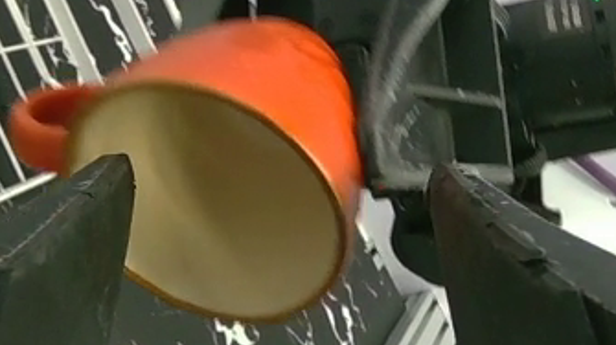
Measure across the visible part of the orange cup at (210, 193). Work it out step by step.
True span ≈ 6.3 cm
Edge pixels: (156, 53), (260, 320)
Span in pixels = √((260 - 156)² + (320 - 53)²) = 287 px
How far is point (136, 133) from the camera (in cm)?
14.9
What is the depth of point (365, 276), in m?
0.763
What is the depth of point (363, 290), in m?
0.748
